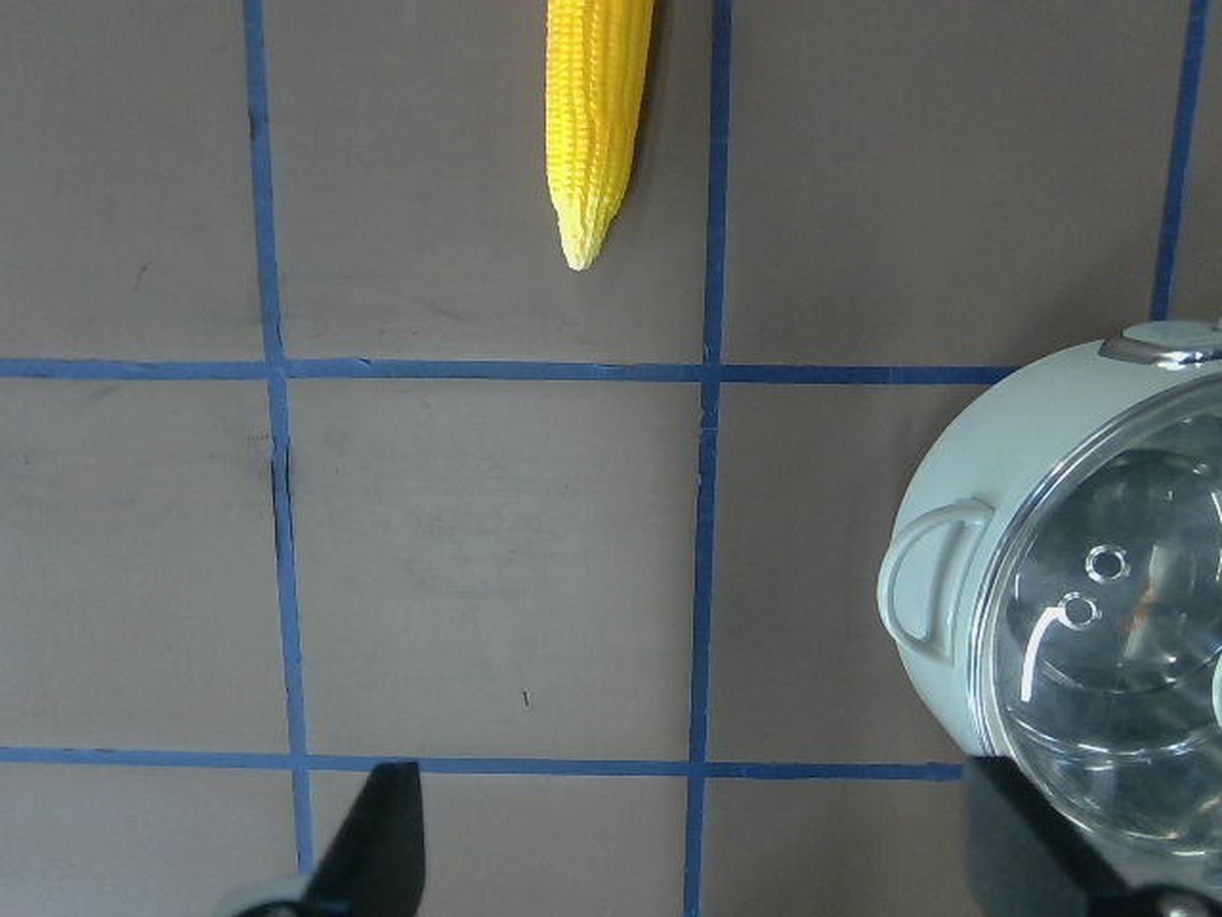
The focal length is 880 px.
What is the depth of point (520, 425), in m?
0.493
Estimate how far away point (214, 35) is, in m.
0.455
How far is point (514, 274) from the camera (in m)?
0.477
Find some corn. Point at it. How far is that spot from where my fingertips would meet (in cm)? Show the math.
Where the fingertips would meet: pixel (684, 778), depth ≈ 16.0 cm
Corn: pixel (596, 37), depth ≈ 41.0 cm
Forward = object depth − fingertip depth = 41.0 − 16.0 = 25.0 cm
Right of the fingertips ≈ -2.2 cm
Down from the fingertips ≈ -25.3 cm
Total distance = √(forward² + right² + down²) = √(25.0² + (-2.2)² + (-25.3)²) = 35.6 cm
